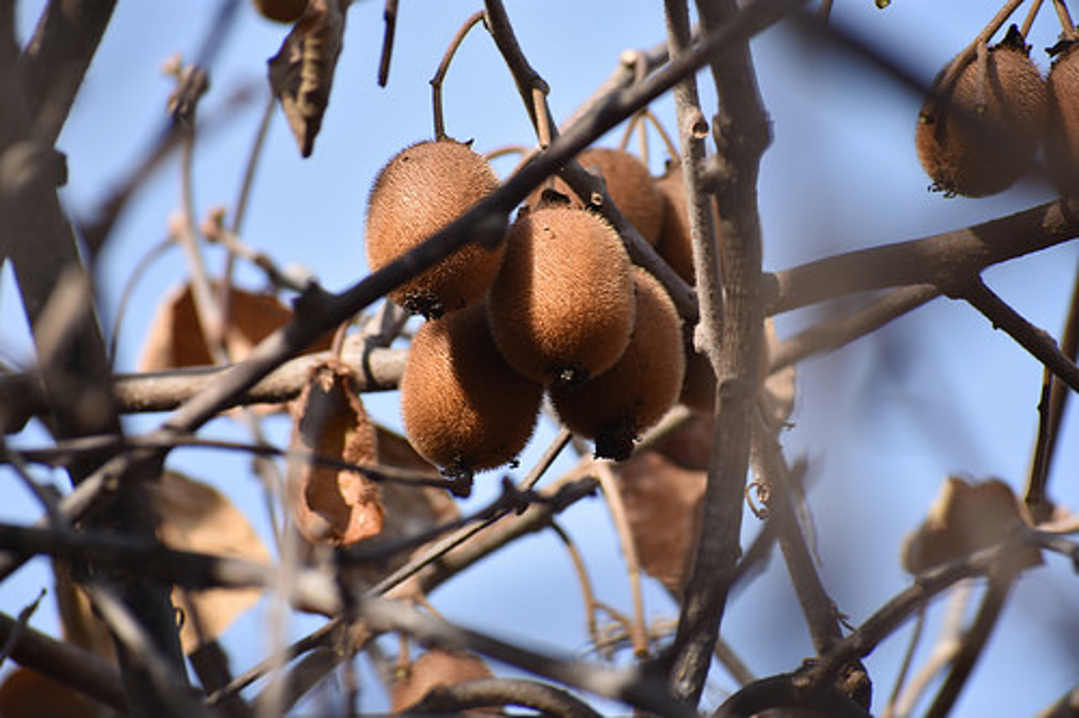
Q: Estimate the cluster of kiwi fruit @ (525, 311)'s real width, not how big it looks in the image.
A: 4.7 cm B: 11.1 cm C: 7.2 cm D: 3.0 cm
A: B
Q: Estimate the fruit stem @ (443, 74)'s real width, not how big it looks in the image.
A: 0.3 cm.
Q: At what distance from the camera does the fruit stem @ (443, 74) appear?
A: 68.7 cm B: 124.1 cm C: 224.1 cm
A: A
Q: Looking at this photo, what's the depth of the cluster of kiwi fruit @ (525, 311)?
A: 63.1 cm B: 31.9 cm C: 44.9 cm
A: A
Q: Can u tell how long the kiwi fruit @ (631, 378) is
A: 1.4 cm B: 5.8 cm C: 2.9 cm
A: B
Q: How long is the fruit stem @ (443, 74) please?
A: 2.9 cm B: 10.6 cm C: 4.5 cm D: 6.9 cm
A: C
